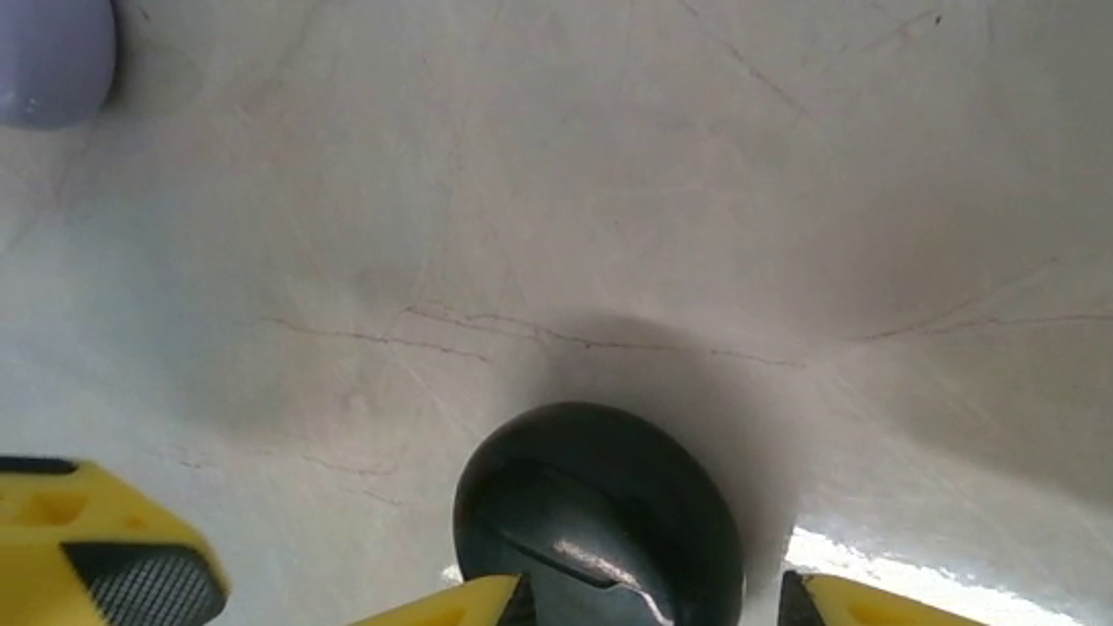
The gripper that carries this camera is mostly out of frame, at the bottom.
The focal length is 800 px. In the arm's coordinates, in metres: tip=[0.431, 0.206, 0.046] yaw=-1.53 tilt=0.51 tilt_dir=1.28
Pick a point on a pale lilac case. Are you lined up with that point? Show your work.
Pale lilac case: pixel (41, 27)
Going straight down, the gripper lands at: (721, 534)
Gap right in the image ≈ -0.138 m
Gap up in the image ≈ 0.071 m
Image right, in the arm's axes = (cos(yaw), sin(yaw)) = (cos(-1.53), sin(-1.53)) = (0.041, -0.999)
Image up, in the arm's axes = (-sin(yaw), cos(yaw)) = (0.999, 0.041)
Move = gap right × image right + gap up × image up = -0.138 × (0.041, -0.999) + 0.071 × (0.999, 0.041) = (0.065, 0.141) m
New position = tip + move = (0.431, 0.206) + (0.065, 0.141) = (0.496, 0.347) m
Length of the move = √(0.065² + 0.141²) = 0.155 m
Lined up (within 0.02 m)? 0.155 ≥ 0.02, so no
